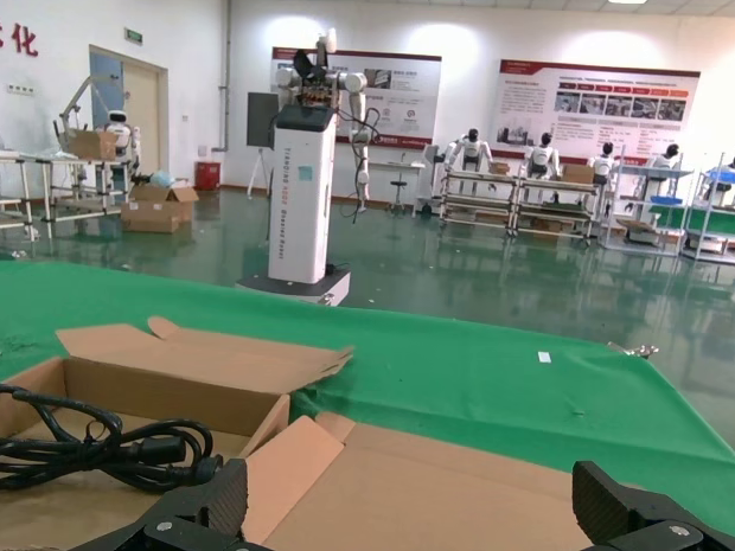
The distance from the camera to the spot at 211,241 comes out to 4.5 m.
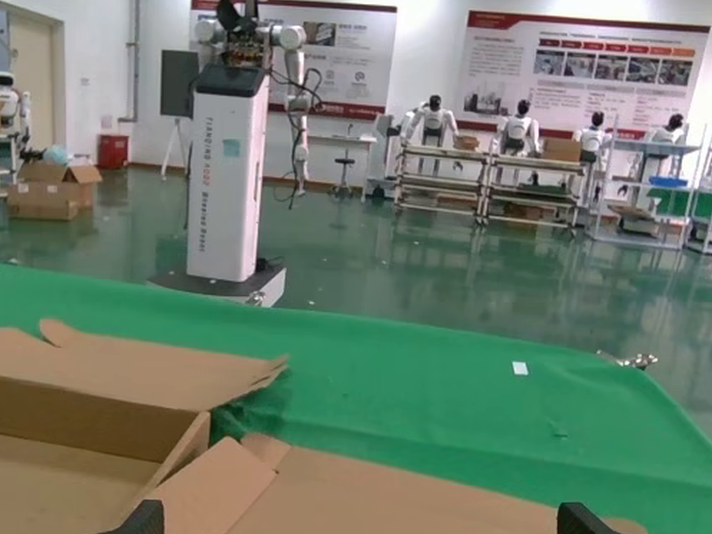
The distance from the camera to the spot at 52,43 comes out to 5.9 m.
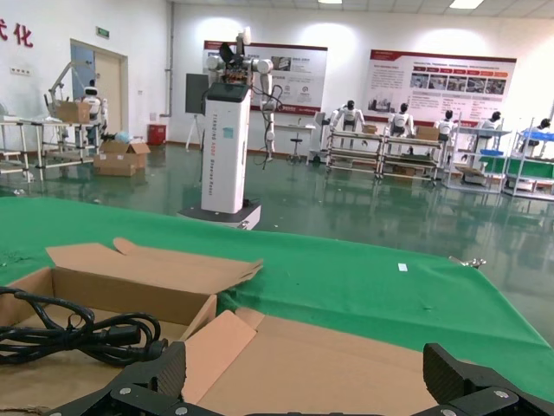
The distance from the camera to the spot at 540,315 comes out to 2.1 m.
